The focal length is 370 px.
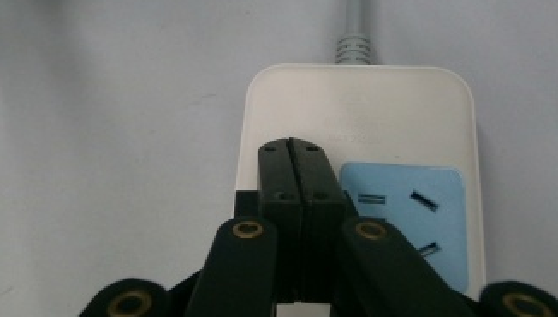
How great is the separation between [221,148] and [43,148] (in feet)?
0.27

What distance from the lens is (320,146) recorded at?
11.6 cm

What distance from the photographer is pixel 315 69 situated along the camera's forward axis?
123 mm

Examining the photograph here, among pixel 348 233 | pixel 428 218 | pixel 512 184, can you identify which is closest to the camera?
pixel 348 233

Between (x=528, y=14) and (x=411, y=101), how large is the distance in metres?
0.08

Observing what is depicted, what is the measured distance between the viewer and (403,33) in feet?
0.51

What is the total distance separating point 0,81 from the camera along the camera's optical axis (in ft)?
0.55

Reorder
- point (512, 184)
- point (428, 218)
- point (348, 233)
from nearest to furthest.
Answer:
point (348, 233), point (428, 218), point (512, 184)

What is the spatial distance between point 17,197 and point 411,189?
0.511 feet

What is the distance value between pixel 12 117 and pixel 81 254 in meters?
0.07

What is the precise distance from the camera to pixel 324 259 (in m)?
0.07

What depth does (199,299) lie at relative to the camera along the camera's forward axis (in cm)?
5.2

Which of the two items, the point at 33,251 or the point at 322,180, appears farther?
the point at 33,251

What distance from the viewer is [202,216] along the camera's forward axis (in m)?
0.14

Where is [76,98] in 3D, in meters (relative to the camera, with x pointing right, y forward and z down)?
(-0.093, 0.161, -0.027)

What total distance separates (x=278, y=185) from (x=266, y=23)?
10.7 centimetres

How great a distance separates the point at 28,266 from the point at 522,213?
0.19m

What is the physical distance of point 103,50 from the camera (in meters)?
0.17

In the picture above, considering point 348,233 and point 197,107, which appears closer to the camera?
point 348,233

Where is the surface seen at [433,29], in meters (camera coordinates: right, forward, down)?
(0.063, 0.155, -0.053)

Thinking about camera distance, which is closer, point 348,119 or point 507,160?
point 348,119

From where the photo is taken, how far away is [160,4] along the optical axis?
0.17 metres

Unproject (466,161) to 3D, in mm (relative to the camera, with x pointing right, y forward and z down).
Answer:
(53, 111, 1)
